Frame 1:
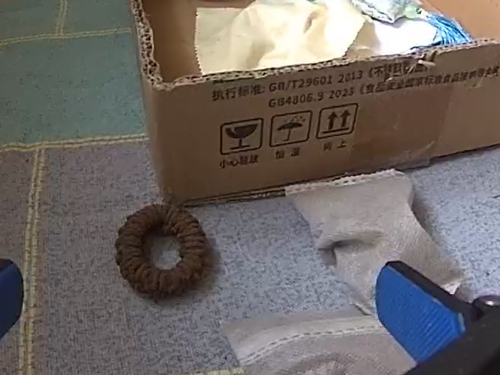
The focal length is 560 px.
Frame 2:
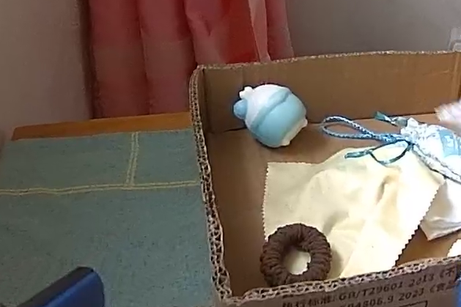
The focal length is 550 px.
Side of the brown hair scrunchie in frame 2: right.
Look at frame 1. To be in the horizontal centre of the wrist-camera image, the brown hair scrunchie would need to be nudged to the right.
